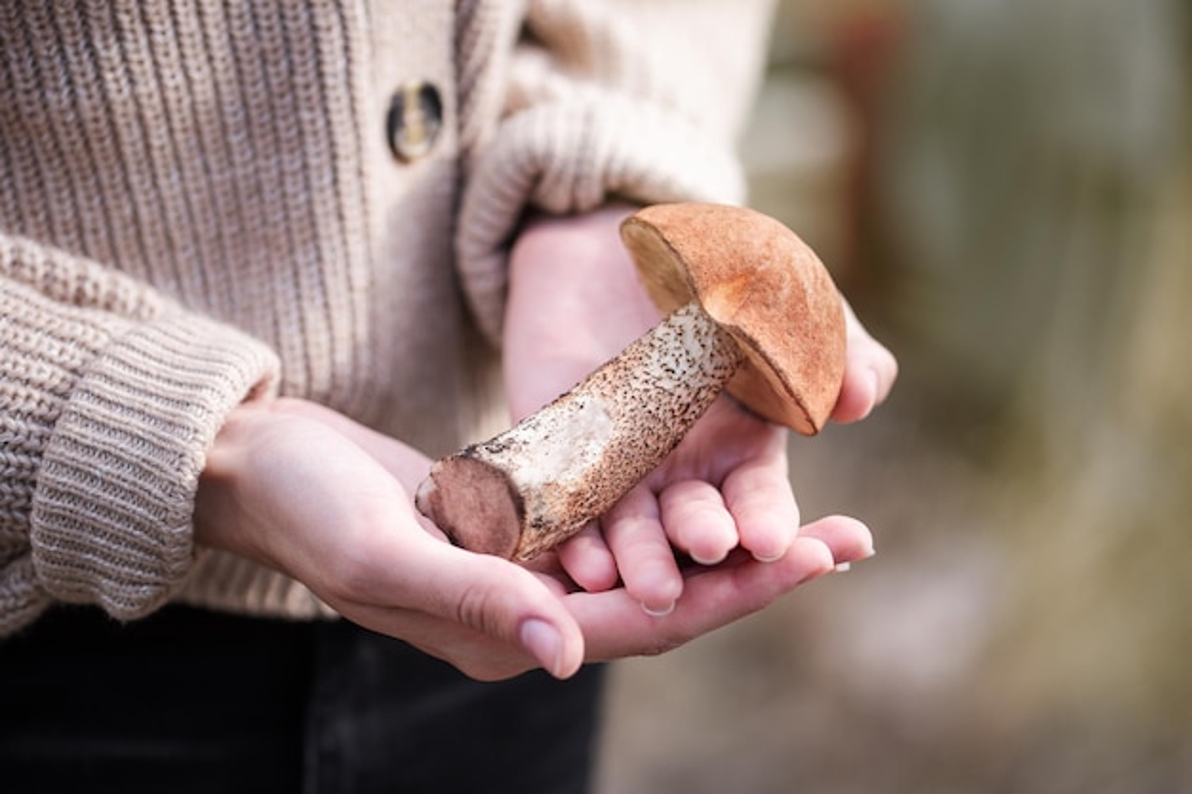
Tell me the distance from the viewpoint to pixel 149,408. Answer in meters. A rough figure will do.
It's about 0.45 m away.
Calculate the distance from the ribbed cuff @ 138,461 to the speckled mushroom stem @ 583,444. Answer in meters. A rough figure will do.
Just about 0.11 m.
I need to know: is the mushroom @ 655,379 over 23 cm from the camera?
yes
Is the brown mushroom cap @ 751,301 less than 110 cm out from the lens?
yes
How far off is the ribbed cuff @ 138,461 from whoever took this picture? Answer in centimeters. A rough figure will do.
44 cm or so.
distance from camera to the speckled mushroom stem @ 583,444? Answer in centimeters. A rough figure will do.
That's 47 cm.
